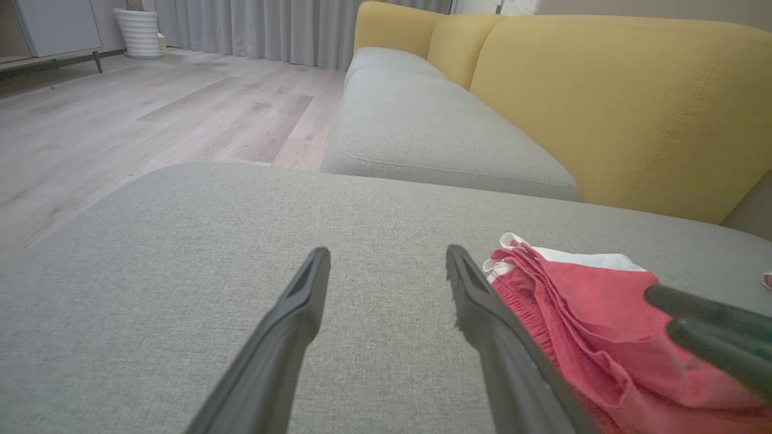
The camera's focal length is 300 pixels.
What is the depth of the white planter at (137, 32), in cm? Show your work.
Actual size ≈ 28.7 cm
Opposite edges: (122, 34), (158, 31)
Apparent size = √((158 − 122)² + (34 − 31)²) = 36 px
Depth = focal length × actual size / apparent size = 300 × 28.7 / 36 = 239.2 cm
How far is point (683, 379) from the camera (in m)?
0.13
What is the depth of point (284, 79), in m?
2.57
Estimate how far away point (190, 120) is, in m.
1.46
